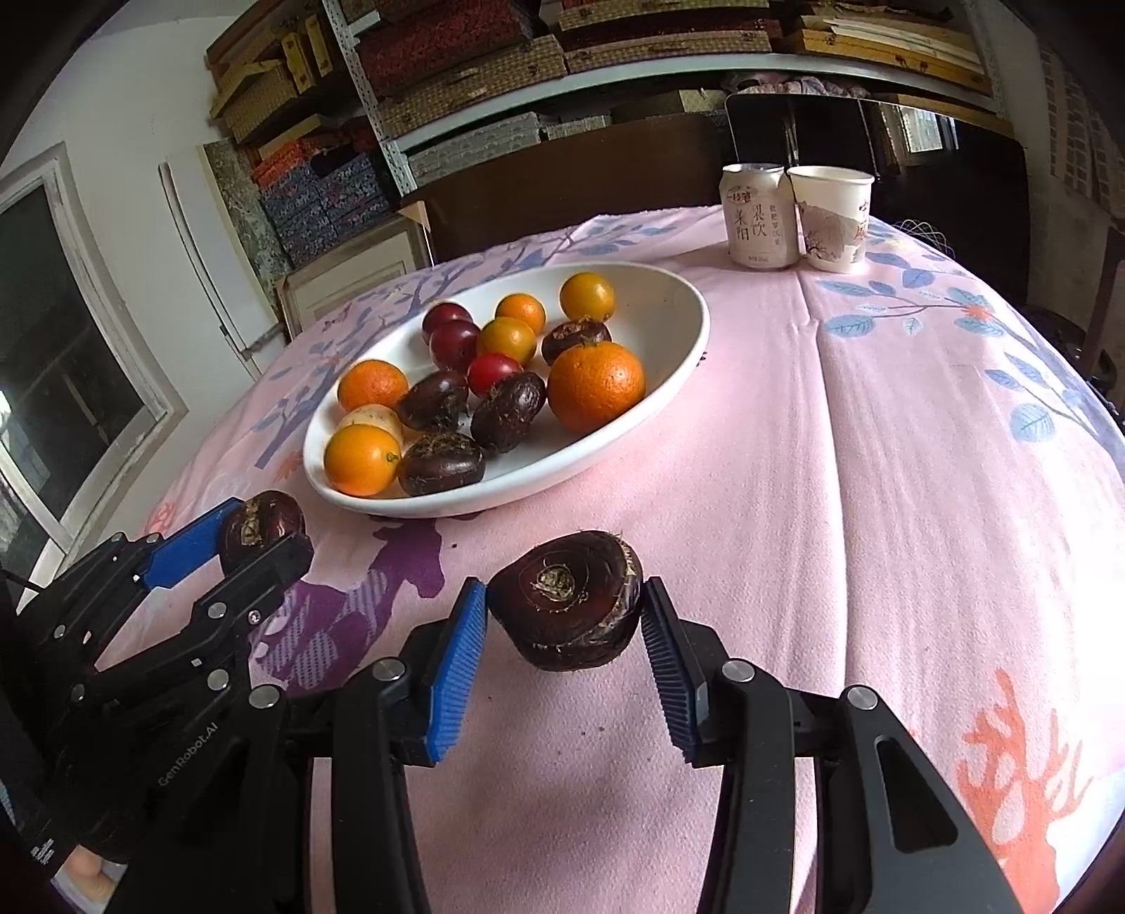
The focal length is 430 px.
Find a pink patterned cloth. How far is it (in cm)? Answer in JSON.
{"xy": [880, 486], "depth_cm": 14.0}
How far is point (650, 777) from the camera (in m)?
0.101
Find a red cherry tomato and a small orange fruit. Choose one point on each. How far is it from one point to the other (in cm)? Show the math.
Red cherry tomato: pixel (490, 366), depth ≈ 22.8 cm
Small orange fruit: pixel (595, 382), depth ≈ 17.6 cm
Gap in the image plane ≈ 5.7 cm
Depth gap = 22.8 - 17.6 = 5.2 cm
Straight-line distance = √(gap in the image plane² + depth gap²) = √(5.7² + 5.2²) = 7.7 cm
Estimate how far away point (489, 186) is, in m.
0.965
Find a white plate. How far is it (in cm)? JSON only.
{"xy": [661, 318], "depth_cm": 25.2}
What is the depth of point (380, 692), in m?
0.069
